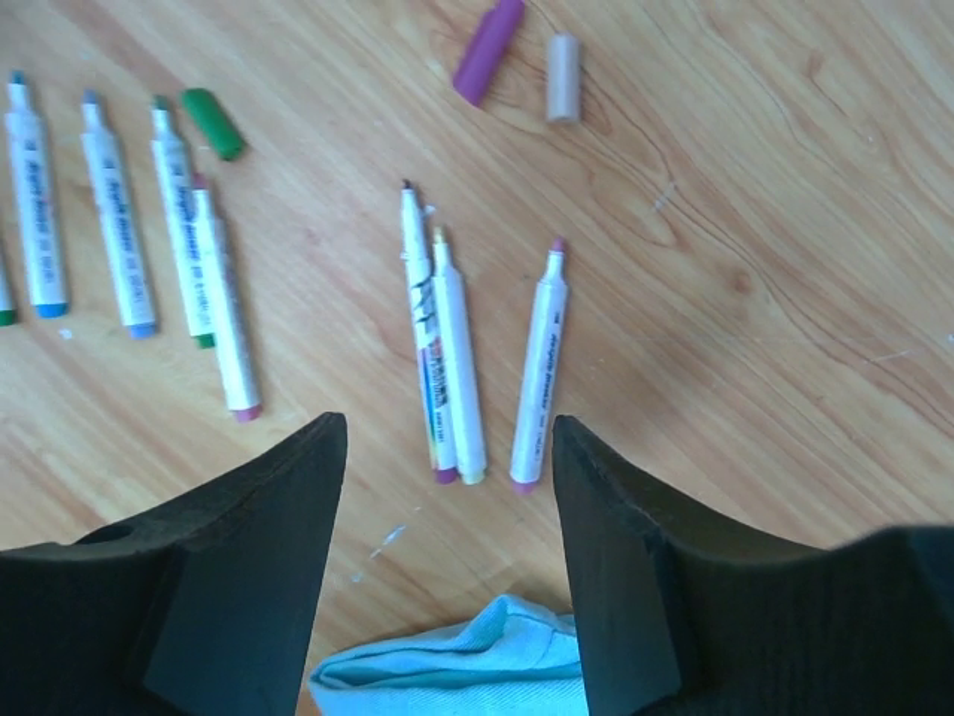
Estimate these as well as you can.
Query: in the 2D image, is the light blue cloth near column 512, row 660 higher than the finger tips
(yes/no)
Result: No.
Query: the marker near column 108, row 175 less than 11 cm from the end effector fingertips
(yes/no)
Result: no
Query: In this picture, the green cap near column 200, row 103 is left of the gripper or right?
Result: I'd say left.
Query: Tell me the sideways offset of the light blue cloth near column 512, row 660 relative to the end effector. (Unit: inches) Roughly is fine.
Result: From here, 1 in right.
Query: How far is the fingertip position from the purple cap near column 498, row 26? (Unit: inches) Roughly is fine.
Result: 6 in away.
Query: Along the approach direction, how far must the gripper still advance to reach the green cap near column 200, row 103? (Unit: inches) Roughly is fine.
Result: Estimated 6 in.
